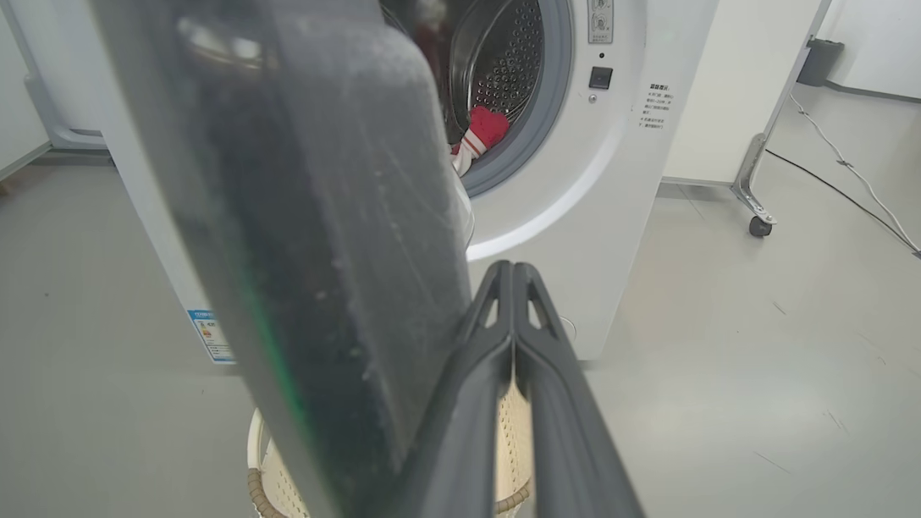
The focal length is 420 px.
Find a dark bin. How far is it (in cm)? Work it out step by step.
Pixel: (826, 49)
Endpoints: (814, 85), (826, 41)
Size in the image = √((826 − 814)² + (85 − 41)²) = 46 px
Real size ≈ 29.4 cm
Depth = focal length × real size ÷ size in the image = 420 × 29.4 ÷ 46 = 268.4 cm
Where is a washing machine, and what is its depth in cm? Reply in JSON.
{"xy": [548, 0], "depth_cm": 36.8}
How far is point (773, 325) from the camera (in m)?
0.843
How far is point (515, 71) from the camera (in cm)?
46.3
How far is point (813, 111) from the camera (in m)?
2.357
